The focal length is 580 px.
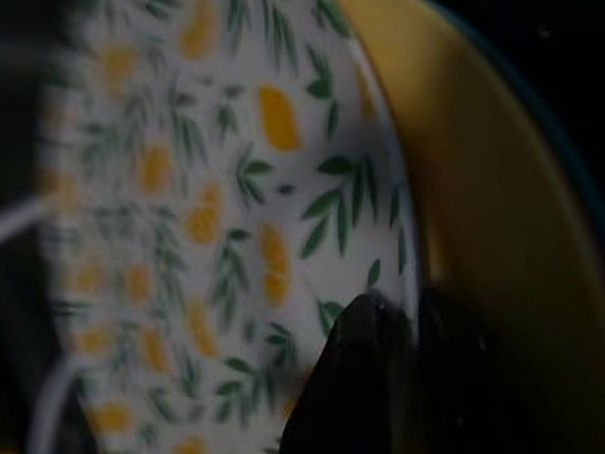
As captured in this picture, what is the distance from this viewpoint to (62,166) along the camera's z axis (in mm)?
221

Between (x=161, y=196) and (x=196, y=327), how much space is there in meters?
0.043

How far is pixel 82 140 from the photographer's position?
8.32 inches

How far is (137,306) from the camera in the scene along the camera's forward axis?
8.18 inches

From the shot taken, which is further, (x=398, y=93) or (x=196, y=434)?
(x=196, y=434)

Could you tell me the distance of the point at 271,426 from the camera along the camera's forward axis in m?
0.155

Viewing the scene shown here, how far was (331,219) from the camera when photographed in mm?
127

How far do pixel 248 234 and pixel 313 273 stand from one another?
29 millimetres

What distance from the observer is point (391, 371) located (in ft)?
0.306

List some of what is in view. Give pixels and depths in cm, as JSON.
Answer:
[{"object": "yellow plate", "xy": [522, 324], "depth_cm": 8.5}]

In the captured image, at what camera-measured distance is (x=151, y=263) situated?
198mm

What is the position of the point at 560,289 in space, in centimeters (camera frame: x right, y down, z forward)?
(3.8, 0.9, 8.1)

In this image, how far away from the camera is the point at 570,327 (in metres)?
0.079

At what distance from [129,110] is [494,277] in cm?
13.9

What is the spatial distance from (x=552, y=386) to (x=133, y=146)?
154 mm

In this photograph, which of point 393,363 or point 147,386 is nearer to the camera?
point 393,363

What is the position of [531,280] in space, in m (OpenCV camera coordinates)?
(0.036, 0.008, 0.087)

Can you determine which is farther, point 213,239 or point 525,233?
point 213,239
